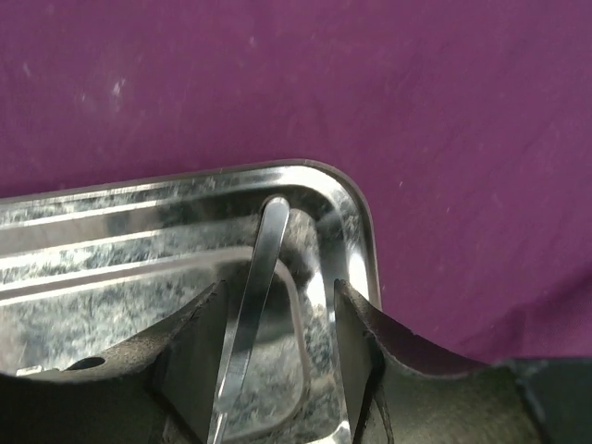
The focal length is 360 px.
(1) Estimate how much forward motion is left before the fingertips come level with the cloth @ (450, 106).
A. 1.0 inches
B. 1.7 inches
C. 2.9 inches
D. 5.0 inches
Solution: C
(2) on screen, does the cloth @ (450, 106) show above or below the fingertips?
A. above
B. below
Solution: A
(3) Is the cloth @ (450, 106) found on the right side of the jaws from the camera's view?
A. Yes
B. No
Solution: A
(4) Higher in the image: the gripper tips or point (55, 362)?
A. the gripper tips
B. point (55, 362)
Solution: A
